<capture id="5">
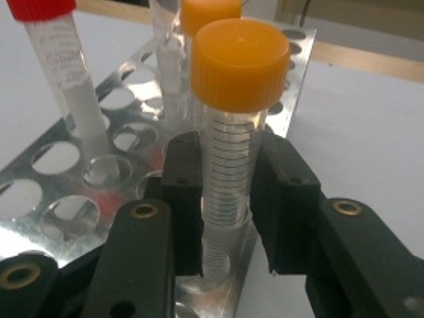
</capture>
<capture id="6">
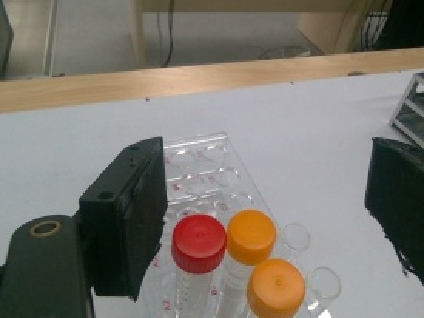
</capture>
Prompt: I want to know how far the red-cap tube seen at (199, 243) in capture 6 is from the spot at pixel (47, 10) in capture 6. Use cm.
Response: It comes to 254.7 cm.

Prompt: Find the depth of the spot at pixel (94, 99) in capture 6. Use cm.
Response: Estimated at 43.1 cm.

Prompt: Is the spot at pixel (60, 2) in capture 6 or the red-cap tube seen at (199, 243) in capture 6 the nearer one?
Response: The red-cap tube seen at (199, 243) in capture 6 is closer.

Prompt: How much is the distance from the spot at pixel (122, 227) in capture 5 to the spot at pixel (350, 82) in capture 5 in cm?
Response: Best guess: 32.7 cm.

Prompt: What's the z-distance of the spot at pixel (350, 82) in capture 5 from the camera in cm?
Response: It's about 33.8 cm away.

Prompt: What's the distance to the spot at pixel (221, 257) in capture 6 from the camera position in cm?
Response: Roughly 12.6 cm.

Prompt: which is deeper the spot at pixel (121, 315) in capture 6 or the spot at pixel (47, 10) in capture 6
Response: The spot at pixel (47, 10) in capture 6.

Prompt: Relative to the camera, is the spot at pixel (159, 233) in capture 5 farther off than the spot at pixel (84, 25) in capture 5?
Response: No

